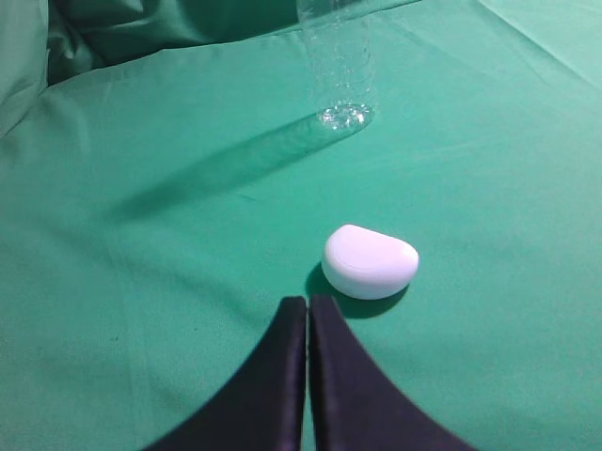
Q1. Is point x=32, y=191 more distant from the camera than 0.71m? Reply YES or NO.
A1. NO

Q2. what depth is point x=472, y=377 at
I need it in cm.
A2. The camera is 23.9cm from point x=472, y=377.

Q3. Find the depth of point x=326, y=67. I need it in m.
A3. 0.400m or so.

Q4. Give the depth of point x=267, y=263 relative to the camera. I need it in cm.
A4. Estimated at 32.9cm.

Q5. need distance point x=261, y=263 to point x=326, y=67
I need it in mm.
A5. My estimate is 183mm.

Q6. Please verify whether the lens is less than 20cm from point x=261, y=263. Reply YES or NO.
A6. NO

